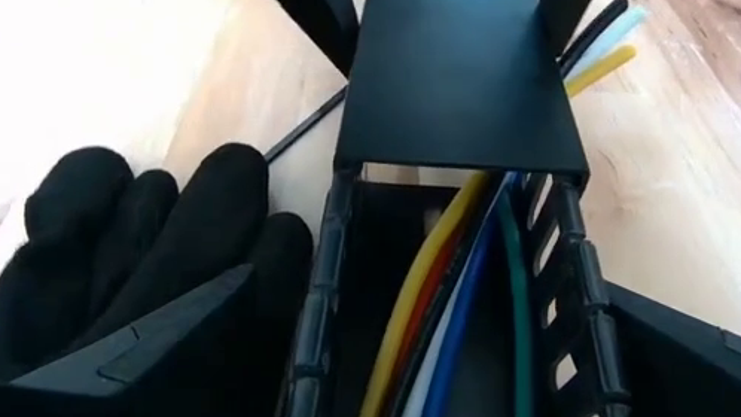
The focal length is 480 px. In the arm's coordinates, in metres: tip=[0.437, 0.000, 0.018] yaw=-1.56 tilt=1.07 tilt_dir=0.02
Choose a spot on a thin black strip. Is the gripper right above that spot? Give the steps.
Thin black strip: pixel (301, 130)
Going straight down, the gripper lands at: (416, 295)
Gap right in the image ≈ -0.036 m
Gap up in the image ≈ 0.077 m
Image right, in the arm's axes = (cos(yaw), sin(yaw)) = (cos(-1.56), sin(-1.56)) = (0.011, -1.000)
Image up, in the arm's axes = (-sin(yaw), cos(yaw)) = (1.000, 0.011)
Move = gap right * image right + gap up * image up = -0.036 * (0.011, -1.000) + 0.077 * (1.000, 0.011) = (0.077, 0.037) m
Target = tip + move = (0.437, 0.000) + (0.077, 0.037) = (0.514, 0.037) m
Length of the move = sqrt(0.077^2 + 0.037^2) = 0.085 m
Lined up (within 0.02 m)? 0.085 >= 0.02, so no
